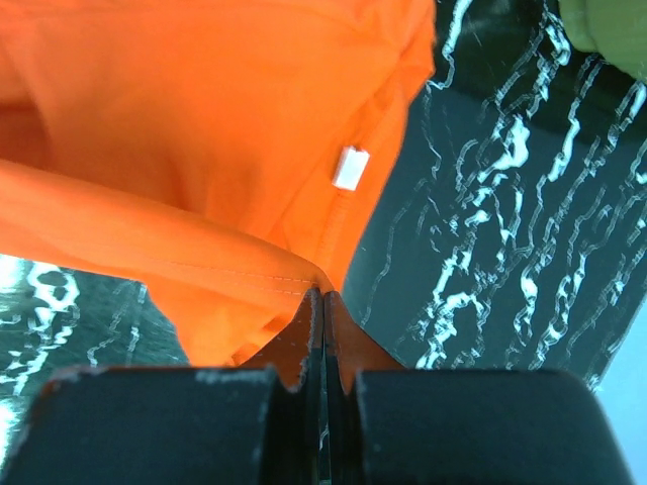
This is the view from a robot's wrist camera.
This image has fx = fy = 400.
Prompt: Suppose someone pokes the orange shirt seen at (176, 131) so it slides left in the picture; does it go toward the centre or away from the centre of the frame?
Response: Away from the centre

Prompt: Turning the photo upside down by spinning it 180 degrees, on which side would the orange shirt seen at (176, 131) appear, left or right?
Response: Right

